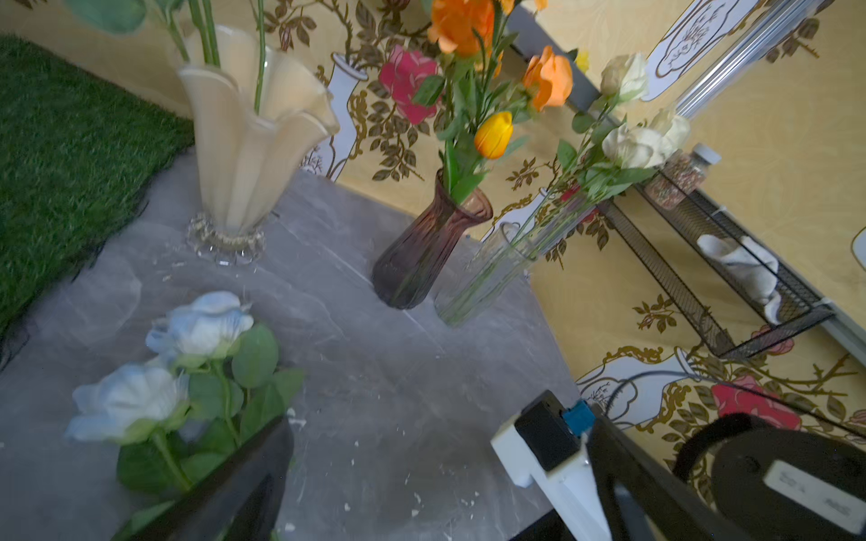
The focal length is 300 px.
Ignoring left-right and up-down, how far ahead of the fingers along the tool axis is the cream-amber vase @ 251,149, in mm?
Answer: 235 mm
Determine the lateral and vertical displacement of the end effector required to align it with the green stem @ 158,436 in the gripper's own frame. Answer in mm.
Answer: 227 mm to the left, 142 mm down
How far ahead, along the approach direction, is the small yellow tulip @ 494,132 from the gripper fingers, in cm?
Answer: 26.2 cm
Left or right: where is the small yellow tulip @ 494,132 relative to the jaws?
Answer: right
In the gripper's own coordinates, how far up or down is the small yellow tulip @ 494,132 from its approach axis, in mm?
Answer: 60 mm up
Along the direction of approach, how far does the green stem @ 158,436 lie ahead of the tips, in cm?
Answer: 9.8 cm
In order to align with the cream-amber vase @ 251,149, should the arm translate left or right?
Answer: left
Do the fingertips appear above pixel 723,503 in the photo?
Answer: yes
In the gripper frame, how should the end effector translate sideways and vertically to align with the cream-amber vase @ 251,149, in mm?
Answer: 172 mm to the left, 49 mm up
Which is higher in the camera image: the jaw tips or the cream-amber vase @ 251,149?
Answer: the cream-amber vase @ 251,149
